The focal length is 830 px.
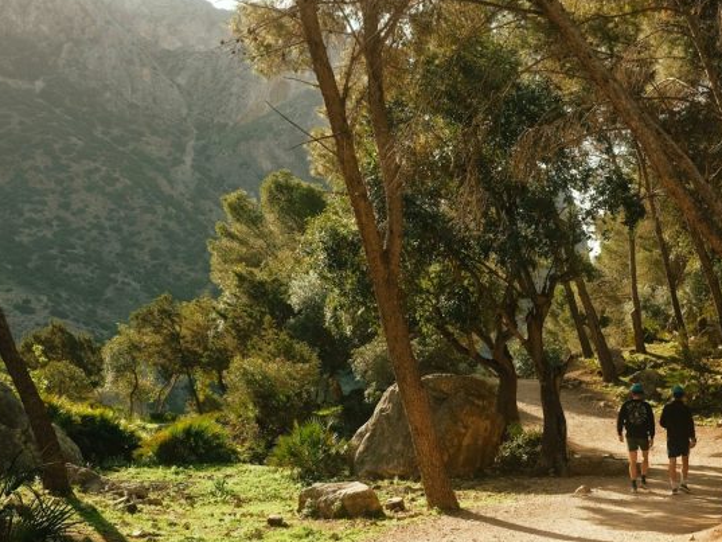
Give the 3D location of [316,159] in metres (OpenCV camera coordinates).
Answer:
(-1.00, -2.60, 19.44)

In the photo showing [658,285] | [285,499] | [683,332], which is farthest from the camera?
[658,285]

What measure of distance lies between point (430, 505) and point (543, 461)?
515cm

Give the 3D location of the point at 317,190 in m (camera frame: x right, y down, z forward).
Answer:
(-2.03, -3.94, 40.61)

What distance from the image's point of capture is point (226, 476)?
1856 cm

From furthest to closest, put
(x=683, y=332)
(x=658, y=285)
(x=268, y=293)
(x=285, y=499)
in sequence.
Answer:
1. (x=658, y=285)
2. (x=268, y=293)
3. (x=683, y=332)
4. (x=285, y=499)

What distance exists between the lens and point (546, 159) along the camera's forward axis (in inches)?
557

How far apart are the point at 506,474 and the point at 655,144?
9.53 meters

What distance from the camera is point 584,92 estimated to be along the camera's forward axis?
1537cm

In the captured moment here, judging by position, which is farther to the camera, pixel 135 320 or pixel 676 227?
pixel 135 320

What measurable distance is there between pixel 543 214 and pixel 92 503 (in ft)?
30.4

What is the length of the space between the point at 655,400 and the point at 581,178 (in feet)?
40.4

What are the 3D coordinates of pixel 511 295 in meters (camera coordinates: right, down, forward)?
(3.19, 0.51, 17.21)

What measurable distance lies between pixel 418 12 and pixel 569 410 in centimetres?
1719

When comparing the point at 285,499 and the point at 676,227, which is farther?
the point at 676,227

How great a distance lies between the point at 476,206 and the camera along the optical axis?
38.6 ft

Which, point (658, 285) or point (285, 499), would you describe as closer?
point (285, 499)

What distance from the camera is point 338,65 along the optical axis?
568 inches

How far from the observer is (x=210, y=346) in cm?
4514

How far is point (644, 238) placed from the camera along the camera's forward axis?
3670 centimetres

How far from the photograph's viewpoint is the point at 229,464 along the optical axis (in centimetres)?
2176

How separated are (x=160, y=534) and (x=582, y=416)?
56.9ft

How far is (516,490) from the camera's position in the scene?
576 inches
